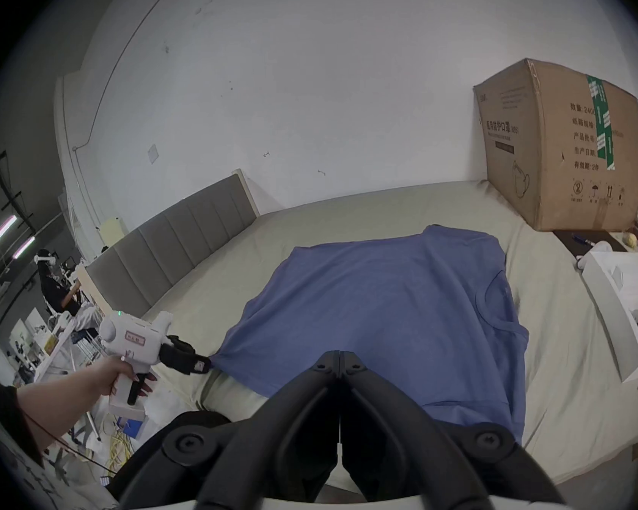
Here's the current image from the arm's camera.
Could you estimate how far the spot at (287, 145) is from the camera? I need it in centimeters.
The depth is 122.5 cm.
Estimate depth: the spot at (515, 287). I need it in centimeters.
Roughly 30.3 cm.
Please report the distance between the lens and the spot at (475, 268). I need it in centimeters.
The depth is 38.2 cm.
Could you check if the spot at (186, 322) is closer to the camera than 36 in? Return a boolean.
True
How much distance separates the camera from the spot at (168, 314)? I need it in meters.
0.353 m.
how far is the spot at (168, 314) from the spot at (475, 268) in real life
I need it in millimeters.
The distance is about 641 mm.
